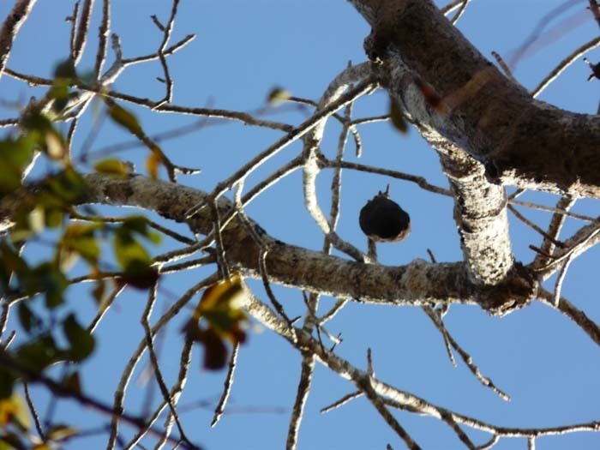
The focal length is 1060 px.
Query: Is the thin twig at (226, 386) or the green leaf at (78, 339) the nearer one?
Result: the green leaf
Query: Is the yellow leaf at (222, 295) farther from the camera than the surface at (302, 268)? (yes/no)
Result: no
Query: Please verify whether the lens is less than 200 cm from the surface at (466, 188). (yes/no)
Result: yes
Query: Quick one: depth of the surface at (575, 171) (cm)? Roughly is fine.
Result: 93 cm
